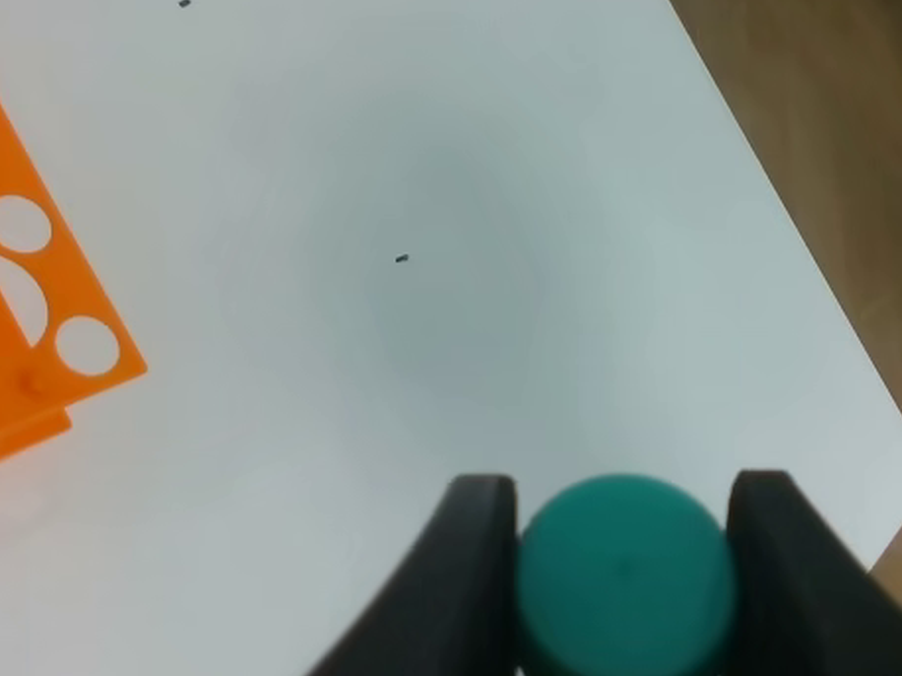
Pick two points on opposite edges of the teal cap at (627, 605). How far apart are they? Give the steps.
True span ≈ 1.9 cm
Opposite edges: (518, 605), (735, 605)
Span in pixels = 735 - 518 = 217 px
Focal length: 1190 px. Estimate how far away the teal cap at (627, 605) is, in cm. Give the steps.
Depth = focal length * true span / span in pixels = 1190 * 1.9 / 217 = 10.4 cm
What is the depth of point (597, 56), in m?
0.642
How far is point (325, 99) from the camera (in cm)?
48.7
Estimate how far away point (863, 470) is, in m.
0.648
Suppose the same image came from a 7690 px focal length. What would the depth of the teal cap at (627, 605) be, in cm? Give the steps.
Depth = focal length * true span / span in pixels = 7690 * 1.9 / 217 = 67.3 cm
